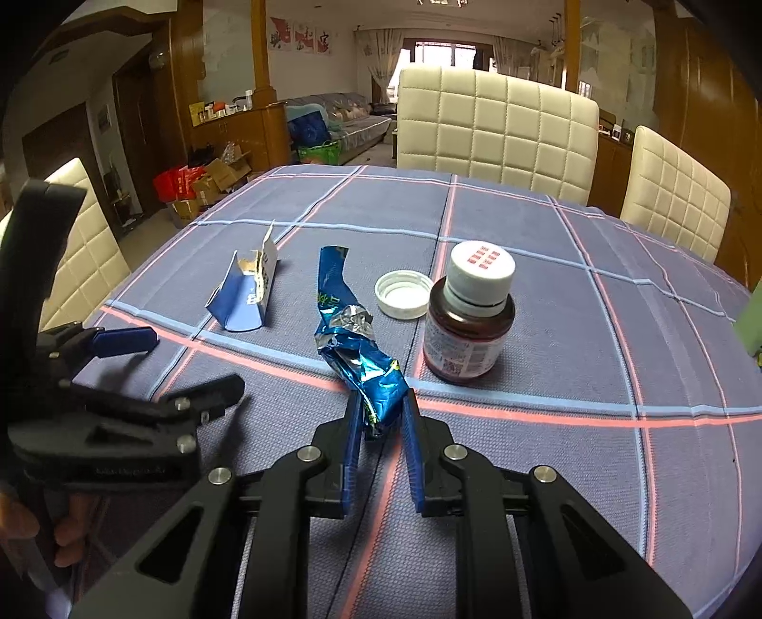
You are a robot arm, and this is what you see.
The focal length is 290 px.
Is the brown bottle located at (472, 310) wider than a width of 0.91 inches?
[A] Yes
[B] No
Answer: [A]
To bring the brown bottle located at (472, 310) to the blue plaid cloth located at (623, 381), is the motion to the right or to the left in the image?
[A] right
[B] left
Answer: [A]
